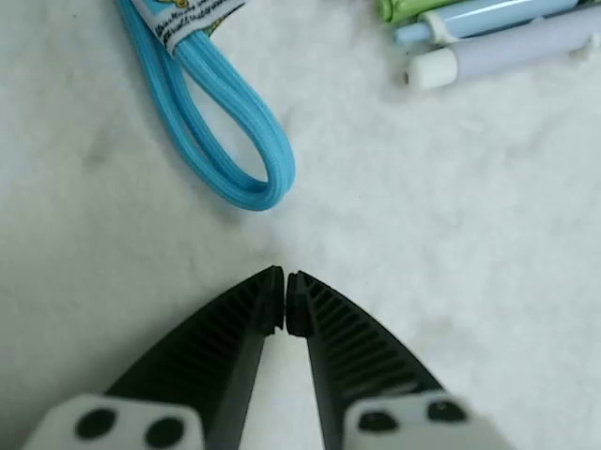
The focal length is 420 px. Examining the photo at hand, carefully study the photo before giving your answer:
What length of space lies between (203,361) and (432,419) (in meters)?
0.050

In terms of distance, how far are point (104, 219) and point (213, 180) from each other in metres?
0.040

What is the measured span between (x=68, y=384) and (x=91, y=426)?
0.264 ft

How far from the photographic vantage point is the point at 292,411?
0.145m

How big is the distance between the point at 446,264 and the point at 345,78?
7.9 centimetres

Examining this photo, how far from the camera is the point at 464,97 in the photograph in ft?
0.532

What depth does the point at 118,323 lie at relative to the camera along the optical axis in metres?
0.143

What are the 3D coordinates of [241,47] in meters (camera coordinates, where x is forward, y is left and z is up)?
(0.156, 0.025, 0.066)

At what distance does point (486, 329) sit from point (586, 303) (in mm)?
40

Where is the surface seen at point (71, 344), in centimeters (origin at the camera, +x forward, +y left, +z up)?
(14.0, 7.9, -3.9)

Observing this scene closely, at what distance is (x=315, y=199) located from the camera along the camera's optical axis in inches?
6.03

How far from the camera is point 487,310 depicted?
15.4 centimetres

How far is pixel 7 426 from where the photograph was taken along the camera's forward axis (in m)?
0.136

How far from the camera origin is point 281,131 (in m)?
0.133

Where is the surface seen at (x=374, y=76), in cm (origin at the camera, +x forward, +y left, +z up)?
(16.0, -2.4, 5.6)

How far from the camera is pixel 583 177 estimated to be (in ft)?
0.535

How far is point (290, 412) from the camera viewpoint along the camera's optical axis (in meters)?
0.145

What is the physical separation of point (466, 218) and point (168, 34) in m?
0.119
